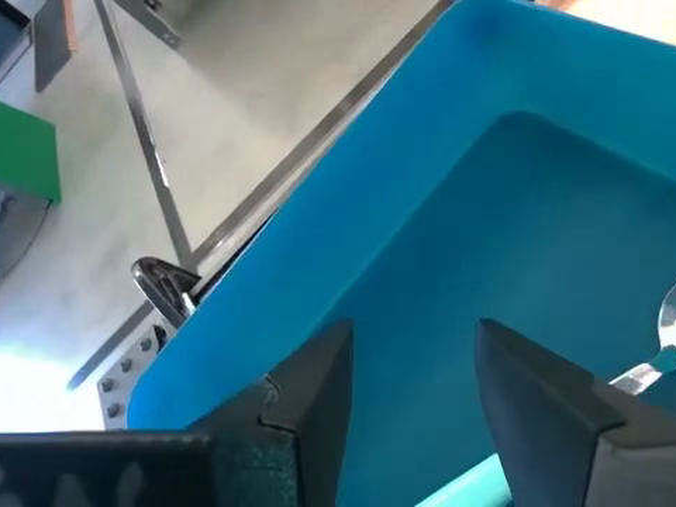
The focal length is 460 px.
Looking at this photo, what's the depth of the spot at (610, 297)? About 18.2 centimeters.
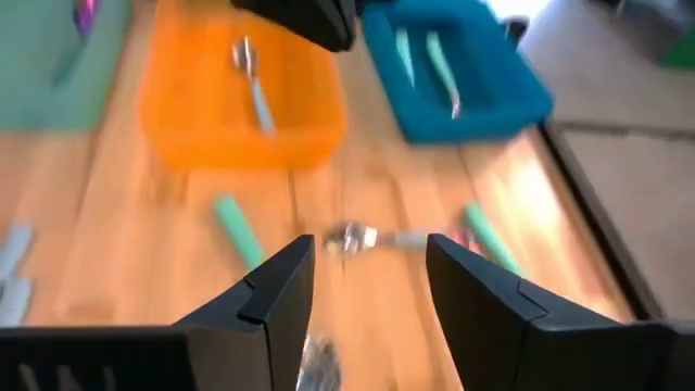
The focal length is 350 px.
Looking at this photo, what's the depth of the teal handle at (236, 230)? About 32.0 centimeters.
